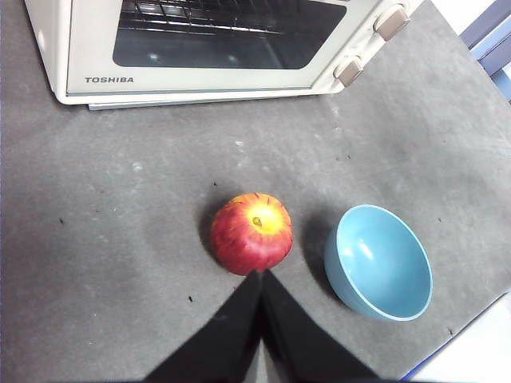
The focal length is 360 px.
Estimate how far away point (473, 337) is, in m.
0.45
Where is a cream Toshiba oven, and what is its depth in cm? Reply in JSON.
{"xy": [114, 53], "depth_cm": 30.0}
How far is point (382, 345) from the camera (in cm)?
38.9
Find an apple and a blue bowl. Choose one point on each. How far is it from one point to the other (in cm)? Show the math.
Apple: pixel (251, 229), depth ~ 30.5 cm
Blue bowl: pixel (377, 263), depth ~ 42.7 cm
Difference across the image ~ 15.4 cm
Depth difference = 42.7 - 30.5 = 12.2 cm
Distance = sqrt(difference across the image**2 + depth difference**2) = sqrt(15.4**2 + 12.2**2) = 19.6 cm
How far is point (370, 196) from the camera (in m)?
0.49
